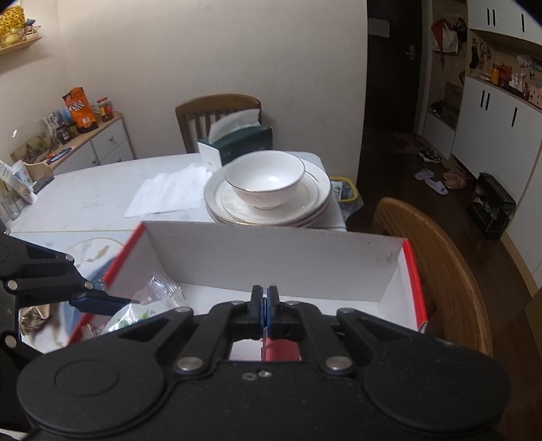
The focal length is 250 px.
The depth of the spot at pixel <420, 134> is 2.35 meters.
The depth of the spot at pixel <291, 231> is 0.23 meters.
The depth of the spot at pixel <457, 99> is 1.53 meters.
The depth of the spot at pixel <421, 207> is 1.54 meters.
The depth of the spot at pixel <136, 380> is 0.04 meters.
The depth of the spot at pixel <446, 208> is 1.51 meters.
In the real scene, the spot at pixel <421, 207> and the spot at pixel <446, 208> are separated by 0.23 meters, point to point.
